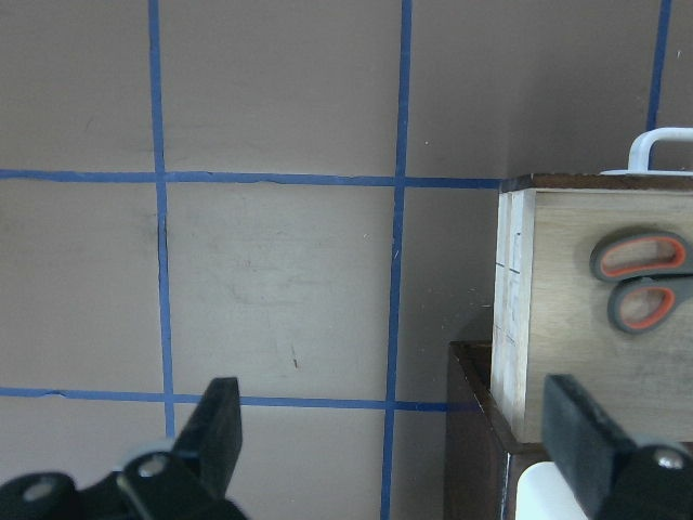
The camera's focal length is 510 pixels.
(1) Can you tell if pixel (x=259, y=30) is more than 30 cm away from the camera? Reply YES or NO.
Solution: YES
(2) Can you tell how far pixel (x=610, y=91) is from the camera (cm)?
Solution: around 48.2 cm
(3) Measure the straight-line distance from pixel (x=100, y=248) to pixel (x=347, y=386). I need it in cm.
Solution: around 29.2 cm
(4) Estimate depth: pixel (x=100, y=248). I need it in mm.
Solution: around 517 mm
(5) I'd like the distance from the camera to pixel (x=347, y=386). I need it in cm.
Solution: around 53.7 cm
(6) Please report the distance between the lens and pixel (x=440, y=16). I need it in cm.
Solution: around 47.4 cm
